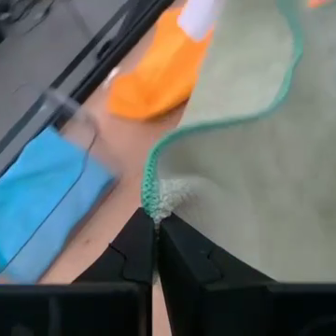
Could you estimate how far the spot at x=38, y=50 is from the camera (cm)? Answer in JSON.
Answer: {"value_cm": 193}
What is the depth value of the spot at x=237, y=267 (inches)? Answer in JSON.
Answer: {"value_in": 3}
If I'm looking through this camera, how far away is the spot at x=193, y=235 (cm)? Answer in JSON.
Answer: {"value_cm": 8}
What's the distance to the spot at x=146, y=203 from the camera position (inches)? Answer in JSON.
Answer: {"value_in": 4}
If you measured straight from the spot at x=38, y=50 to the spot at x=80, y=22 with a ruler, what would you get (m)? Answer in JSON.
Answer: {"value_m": 0.34}
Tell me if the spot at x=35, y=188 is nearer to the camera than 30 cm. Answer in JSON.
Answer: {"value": false}
